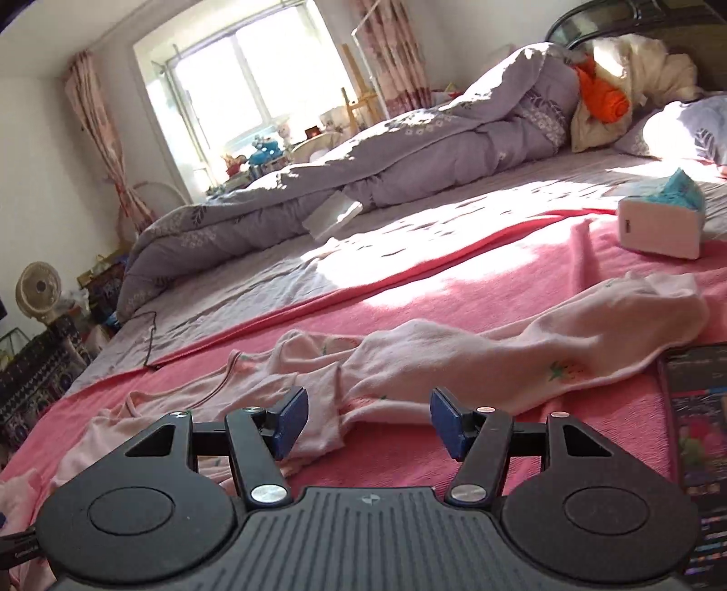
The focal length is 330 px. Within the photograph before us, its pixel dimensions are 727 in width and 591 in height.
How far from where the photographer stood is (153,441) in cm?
7.1

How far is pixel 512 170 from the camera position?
0.737 m

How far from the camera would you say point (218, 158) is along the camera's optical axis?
8.737ft

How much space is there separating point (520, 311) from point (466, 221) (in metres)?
0.298

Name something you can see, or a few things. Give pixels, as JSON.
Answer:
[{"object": "phone", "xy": [700, 432]}, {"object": "box", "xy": [659, 227]}]

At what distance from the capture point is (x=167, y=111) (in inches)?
82.87

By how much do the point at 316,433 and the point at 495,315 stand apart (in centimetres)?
17.6

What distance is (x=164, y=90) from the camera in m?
2.094

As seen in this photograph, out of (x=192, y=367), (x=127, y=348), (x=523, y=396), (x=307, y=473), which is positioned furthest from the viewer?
(x=127, y=348)

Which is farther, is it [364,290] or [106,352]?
[106,352]

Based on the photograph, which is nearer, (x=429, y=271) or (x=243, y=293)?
(x=429, y=271)

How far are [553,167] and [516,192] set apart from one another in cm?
19.5

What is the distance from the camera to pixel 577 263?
0.910ft

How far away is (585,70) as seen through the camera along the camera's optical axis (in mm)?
677

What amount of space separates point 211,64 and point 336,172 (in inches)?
109.79

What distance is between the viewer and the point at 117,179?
6.227 feet

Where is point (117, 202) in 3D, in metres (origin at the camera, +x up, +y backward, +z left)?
(0.870, -2.013, 1.981)

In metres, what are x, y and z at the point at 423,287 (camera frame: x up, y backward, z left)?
(0.028, -0.367, -0.058)
